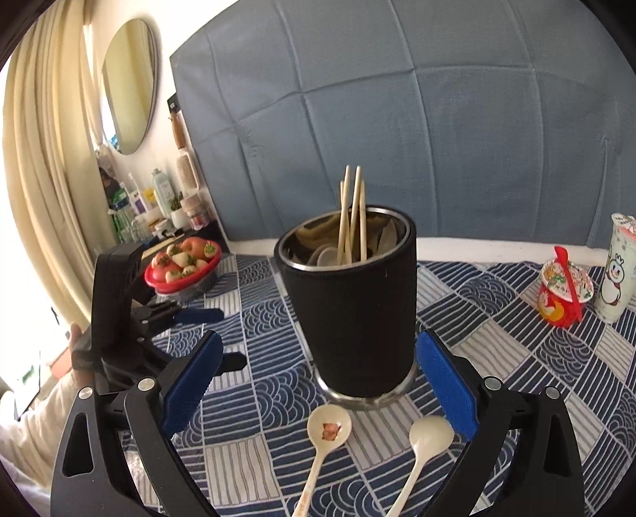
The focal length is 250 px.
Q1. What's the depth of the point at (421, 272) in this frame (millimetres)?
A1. Depth: 365 mm.

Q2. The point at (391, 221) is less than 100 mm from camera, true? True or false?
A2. False

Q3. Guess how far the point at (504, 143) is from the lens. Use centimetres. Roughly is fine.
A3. 27 cm, roughly.

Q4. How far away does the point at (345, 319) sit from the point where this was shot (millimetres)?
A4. Its depth is about 156 mm.

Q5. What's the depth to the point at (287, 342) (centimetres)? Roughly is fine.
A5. Looks like 31 cm.

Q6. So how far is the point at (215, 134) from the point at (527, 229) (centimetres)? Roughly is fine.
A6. Straight line: 70 cm.

